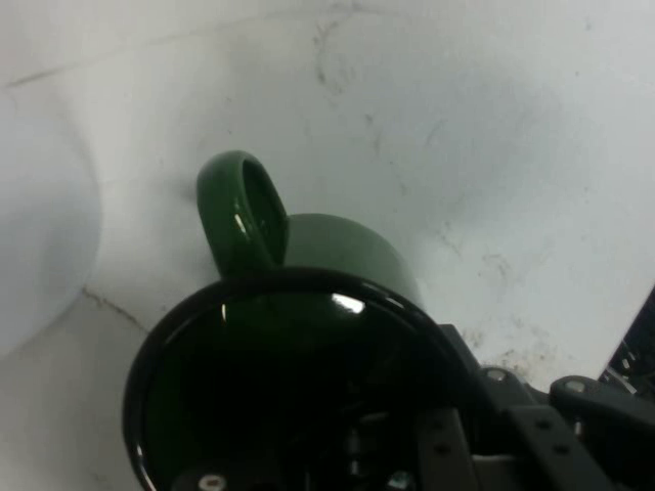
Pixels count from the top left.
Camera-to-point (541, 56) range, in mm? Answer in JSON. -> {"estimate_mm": 225}
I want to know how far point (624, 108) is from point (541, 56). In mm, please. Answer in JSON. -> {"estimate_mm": 36}
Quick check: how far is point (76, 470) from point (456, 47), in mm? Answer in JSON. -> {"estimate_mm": 227}
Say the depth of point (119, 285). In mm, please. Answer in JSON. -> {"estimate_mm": 245}
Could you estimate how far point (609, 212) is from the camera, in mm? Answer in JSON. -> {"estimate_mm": 236}
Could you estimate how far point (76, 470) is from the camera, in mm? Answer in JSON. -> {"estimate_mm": 261}
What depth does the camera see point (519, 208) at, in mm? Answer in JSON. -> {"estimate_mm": 236}
